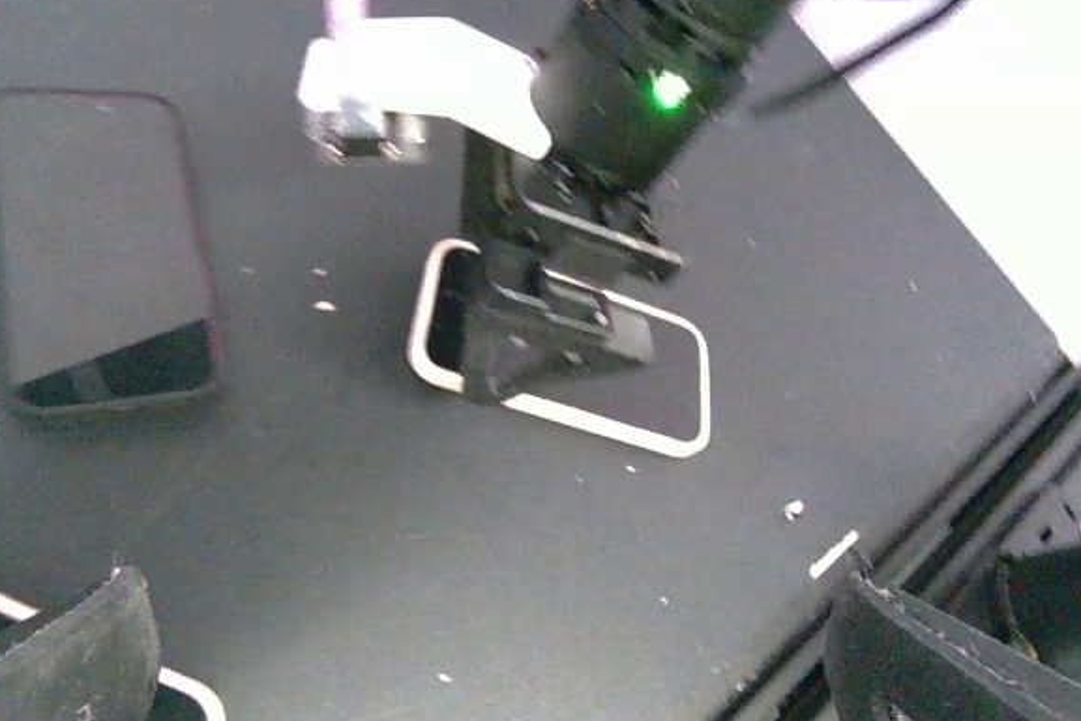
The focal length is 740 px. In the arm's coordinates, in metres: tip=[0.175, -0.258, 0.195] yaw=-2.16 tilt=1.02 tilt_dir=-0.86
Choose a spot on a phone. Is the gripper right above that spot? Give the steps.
Phone: pixel (107, 324)
Spot straight below the gripper: (271, 718)
Offset right in the picture ~ -0.082 m
Offset up in the picture ~ 0.129 m
Picture right, in the arm's axes = (cos(yaw), sin(yaw)) = (cos(-2.16), sin(-2.16)) = (-0.556, -0.831)
Picture up, in the arm's axes = (-sin(yaw), cos(yaw)) = (0.831, -0.556)
Move = offset right * picture right + offset up * picture up = -0.082 * (-0.556, -0.831) + 0.129 * (0.831, -0.556) = (0.153, -0.004) m
Goal = tip + move = (0.175, -0.258) + (0.153, -0.004) = (0.328, -0.262) m
Distance to move = sqrt(0.153**2 + (-0.004)**2) = 0.153 m
Lined up (within 0.02 m)? 0.153 >= 0.02, so no
